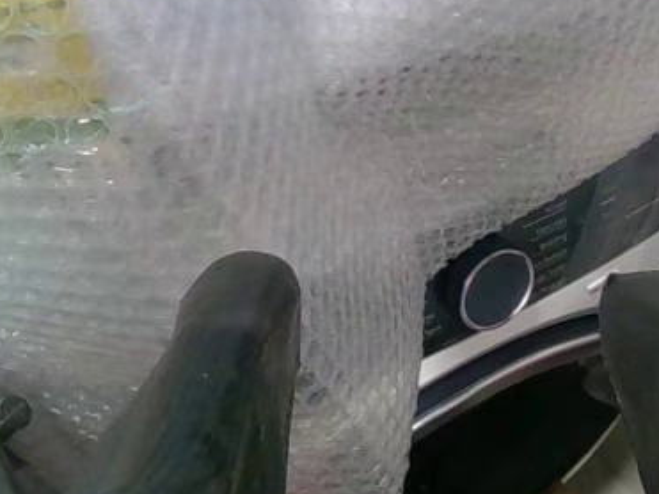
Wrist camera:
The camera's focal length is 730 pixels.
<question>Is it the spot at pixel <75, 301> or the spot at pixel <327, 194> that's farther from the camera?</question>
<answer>spot at pixel <327, 194></answer>
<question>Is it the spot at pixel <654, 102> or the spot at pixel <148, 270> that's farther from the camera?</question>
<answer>spot at pixel <654, 102></answer>
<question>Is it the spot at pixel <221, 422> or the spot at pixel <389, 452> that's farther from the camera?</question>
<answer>spot at pixel <389, 452></answer>
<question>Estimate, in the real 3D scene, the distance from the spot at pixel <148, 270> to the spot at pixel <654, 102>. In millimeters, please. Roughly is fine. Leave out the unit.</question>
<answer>258</answer>
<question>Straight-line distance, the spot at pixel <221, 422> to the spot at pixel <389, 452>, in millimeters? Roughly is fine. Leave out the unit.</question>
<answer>230</answer>
